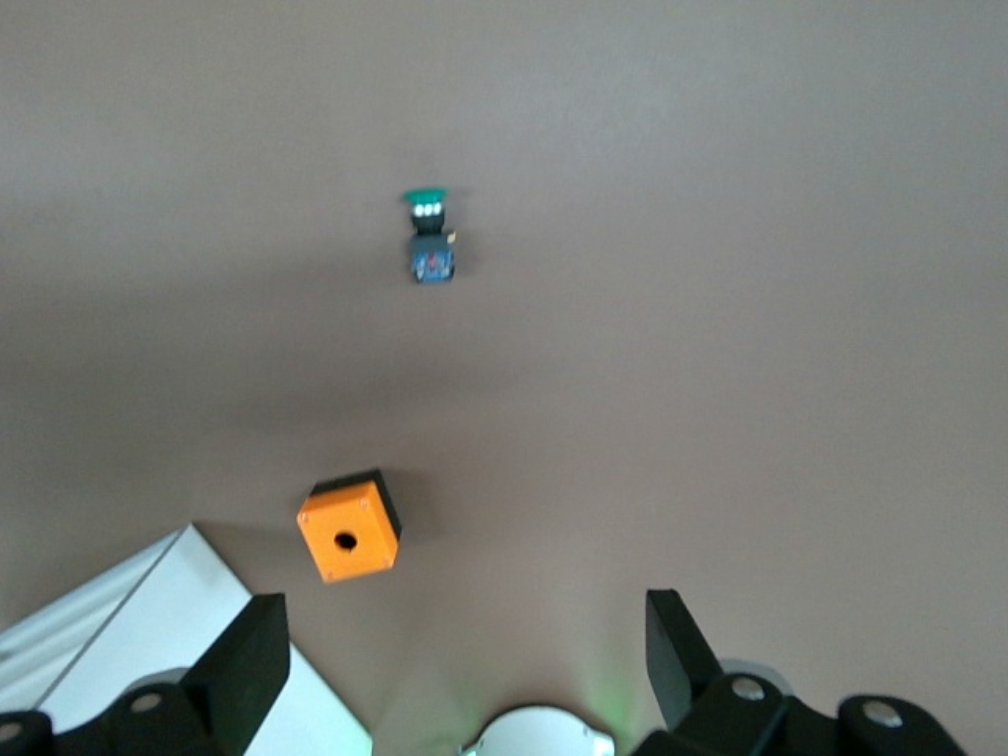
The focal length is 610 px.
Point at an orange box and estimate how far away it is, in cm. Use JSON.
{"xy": [348, 520], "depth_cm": 57.5}
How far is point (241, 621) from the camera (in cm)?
13.3
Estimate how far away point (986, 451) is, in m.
0.633
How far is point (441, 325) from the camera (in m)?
0.580
